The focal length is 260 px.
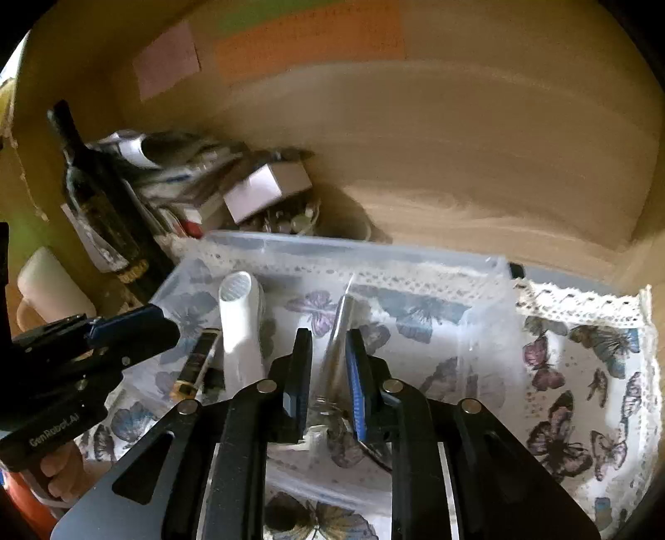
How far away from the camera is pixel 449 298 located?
215 millimetres

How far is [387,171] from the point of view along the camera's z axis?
0.249 metres

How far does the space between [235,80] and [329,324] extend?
0.936ft

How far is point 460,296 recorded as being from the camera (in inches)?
8.38

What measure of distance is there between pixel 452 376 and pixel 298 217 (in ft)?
0.681

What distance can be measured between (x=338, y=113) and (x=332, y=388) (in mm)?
250

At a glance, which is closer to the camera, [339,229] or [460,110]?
[460,110]

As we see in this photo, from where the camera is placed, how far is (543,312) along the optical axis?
7.11 inches

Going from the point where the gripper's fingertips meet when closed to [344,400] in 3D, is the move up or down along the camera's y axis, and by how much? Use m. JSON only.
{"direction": "down", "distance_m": 0.056}

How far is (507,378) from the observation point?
155 mm

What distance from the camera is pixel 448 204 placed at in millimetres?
247

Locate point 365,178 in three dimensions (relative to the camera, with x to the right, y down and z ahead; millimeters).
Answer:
(43, -106, 265)

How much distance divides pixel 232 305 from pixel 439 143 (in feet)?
0.788

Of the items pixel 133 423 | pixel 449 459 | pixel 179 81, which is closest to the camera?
pixel 449 459

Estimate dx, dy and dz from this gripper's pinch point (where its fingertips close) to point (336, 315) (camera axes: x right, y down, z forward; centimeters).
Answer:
(0.8, -0.2, 9.3)

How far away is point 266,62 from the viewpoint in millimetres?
193

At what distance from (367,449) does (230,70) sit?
38.1 cm

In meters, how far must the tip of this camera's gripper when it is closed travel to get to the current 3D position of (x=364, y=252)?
0.082

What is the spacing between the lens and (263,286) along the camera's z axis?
10.26 inches

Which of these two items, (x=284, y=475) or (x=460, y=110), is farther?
(x=460, y=110)

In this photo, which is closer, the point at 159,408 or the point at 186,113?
the point at 159,408

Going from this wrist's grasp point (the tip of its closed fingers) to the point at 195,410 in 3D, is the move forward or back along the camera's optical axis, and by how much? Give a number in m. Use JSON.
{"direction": "back", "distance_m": 0.066}

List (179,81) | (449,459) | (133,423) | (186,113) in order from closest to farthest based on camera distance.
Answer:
(449,459) → (133,423) → (179,81) → (186,113)

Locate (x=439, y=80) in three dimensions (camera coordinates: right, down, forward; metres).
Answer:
(0.099, -0.171, 0.160)

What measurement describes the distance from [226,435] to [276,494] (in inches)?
5.03

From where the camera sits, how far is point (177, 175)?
218mm

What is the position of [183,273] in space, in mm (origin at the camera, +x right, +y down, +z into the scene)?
(-124, -2, 200)
